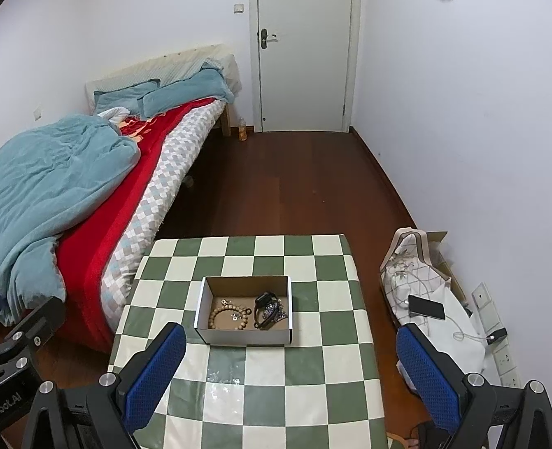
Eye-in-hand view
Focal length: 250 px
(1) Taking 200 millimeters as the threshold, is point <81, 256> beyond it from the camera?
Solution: Yes
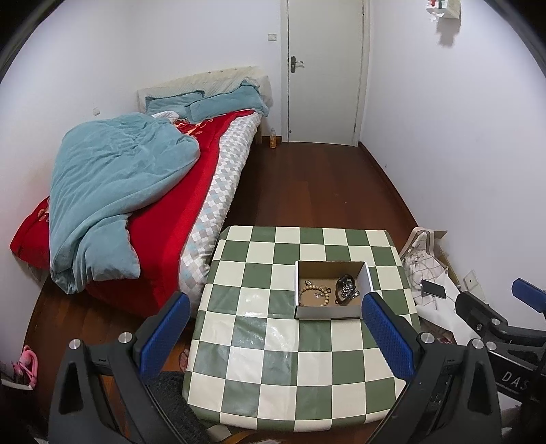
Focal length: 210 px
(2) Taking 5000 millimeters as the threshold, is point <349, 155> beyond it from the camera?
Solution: No
